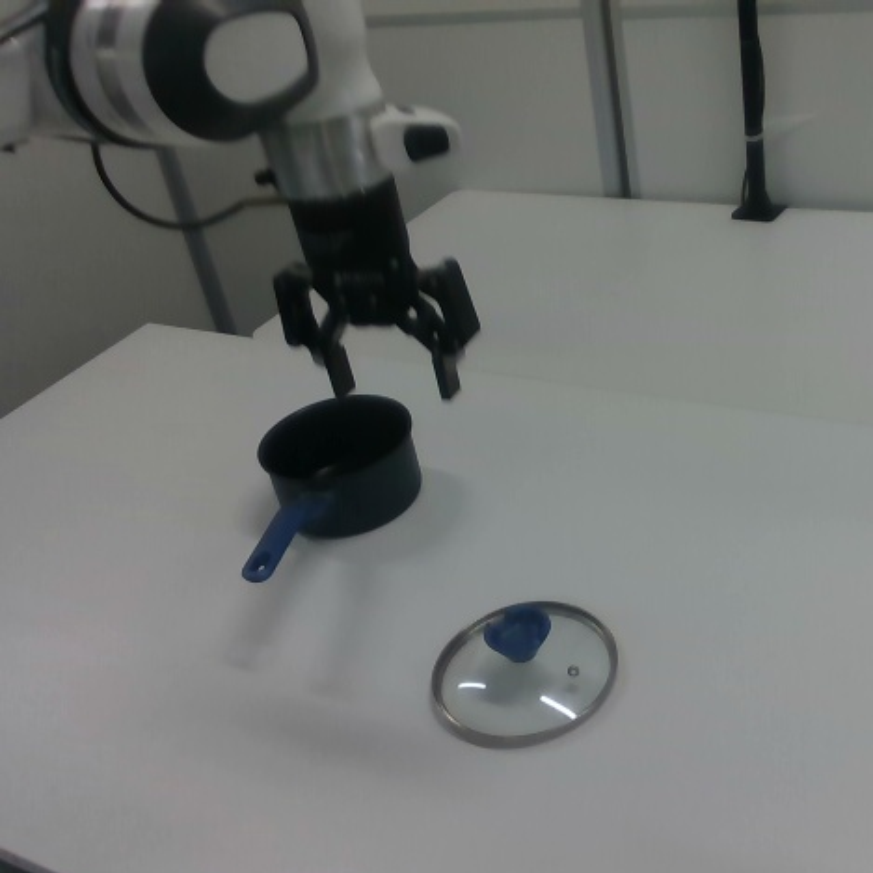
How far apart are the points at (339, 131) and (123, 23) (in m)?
0.143
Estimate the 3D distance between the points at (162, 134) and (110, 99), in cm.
3.4
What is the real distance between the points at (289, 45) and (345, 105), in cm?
6.5
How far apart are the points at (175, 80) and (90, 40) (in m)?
0.067
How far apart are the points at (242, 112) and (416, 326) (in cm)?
20.2
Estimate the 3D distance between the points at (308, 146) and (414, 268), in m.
0.117
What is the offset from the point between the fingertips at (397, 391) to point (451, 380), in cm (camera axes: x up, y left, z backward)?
0.7, -4.5, 3.1
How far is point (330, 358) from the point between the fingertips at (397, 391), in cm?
5.6
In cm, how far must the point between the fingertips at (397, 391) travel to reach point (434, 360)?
5.8
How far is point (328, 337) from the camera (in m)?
0.846
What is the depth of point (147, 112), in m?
0.646
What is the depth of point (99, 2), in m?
0.655
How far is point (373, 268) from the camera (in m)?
0.801
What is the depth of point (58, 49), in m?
0.667
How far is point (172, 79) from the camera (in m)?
0.629
